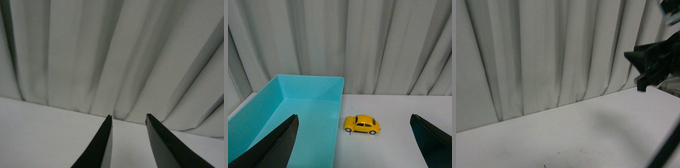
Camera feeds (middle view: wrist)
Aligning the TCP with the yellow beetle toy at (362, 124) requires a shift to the right.
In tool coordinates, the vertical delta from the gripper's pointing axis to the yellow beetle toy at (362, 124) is 9 inches down.
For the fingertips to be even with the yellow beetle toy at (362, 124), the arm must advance 8 inches.
